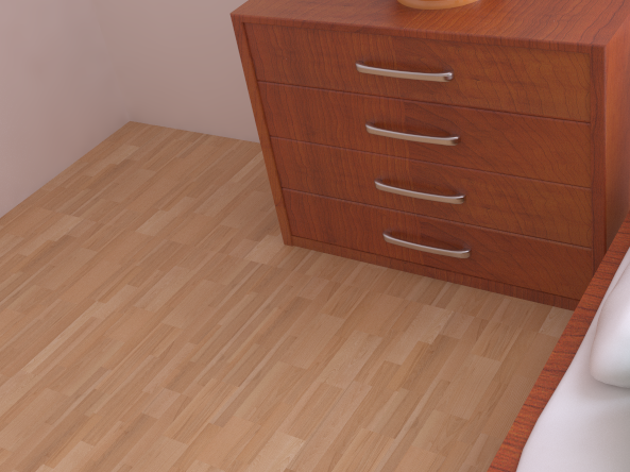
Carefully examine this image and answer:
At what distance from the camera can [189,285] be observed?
90.5 inches

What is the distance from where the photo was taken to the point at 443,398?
1.85m

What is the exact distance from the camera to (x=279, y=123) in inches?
84.1

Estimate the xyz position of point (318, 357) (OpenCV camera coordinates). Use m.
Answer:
(0.01, 0.26, 2.01)

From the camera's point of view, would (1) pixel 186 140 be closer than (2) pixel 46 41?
No

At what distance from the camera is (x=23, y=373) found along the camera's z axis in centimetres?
214

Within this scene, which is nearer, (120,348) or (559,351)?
(559,351)

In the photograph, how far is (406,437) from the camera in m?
1.79

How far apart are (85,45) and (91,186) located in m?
0.45

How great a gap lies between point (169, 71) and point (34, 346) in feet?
3.32

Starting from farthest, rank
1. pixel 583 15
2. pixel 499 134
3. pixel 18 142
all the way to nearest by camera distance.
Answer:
pixel 18 142
pixel 499 134
pixel 583 15

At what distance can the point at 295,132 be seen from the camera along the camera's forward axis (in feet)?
6.97

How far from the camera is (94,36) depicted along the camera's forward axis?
2885mm

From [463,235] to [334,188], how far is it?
33 cm

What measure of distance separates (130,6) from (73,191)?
571 mm

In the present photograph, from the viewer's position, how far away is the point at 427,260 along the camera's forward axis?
7.02 ft

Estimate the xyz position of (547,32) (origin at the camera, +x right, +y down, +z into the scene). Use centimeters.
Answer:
(42, -37, 168)

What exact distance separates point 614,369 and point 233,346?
947mm

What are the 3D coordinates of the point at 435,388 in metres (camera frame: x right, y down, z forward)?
(0.24, 0.30, 1.88)

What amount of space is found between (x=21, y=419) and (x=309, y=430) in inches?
25.0

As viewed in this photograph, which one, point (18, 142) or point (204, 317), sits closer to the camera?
point (204, 317)

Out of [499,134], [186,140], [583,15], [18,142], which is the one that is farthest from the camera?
[186,140]

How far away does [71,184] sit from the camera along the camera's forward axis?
281cm
